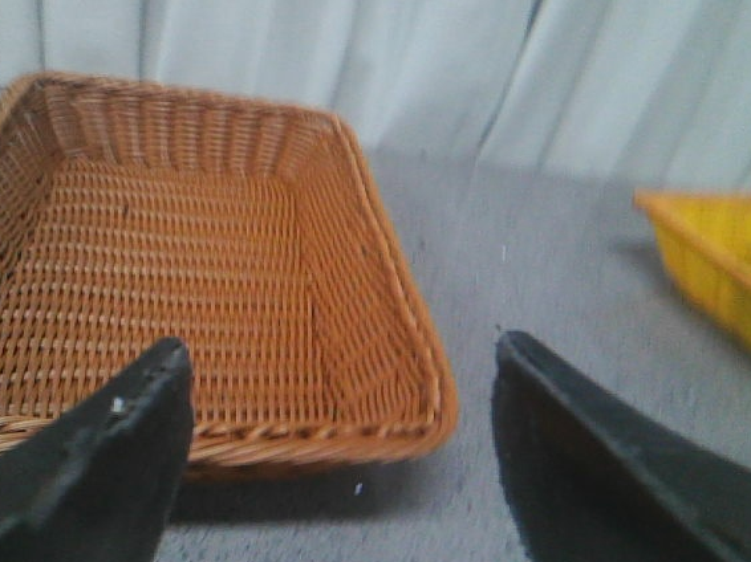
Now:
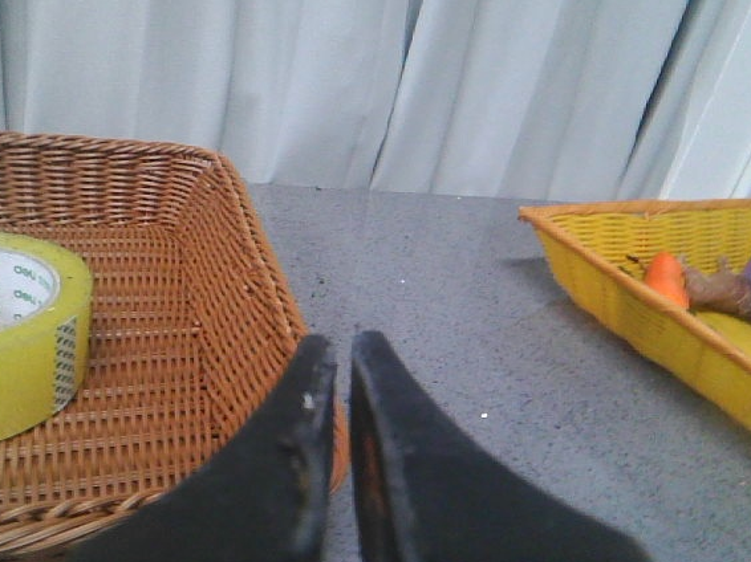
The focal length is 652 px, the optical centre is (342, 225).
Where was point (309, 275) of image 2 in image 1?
[411, 237]
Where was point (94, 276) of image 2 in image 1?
[218, 221]
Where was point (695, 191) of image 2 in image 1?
out of view
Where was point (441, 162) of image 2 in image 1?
[552, 134]
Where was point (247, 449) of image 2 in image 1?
on the gripper
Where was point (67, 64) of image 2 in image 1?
[200, 19]
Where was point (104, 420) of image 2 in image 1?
[227, 353]
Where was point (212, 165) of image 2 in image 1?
[332, 127]
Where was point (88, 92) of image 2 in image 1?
[217, 46]
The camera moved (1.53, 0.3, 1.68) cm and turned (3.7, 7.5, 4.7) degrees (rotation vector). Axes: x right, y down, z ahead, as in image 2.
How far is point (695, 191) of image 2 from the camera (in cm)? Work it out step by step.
Match in image 1: out of view, so can't triangulate
Estimated depth ~ 76.9 cm
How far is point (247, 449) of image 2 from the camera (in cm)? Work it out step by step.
Match in image 1: it moves with the camera, so can't triangulate
Estimated depth ~ 7.3 cm
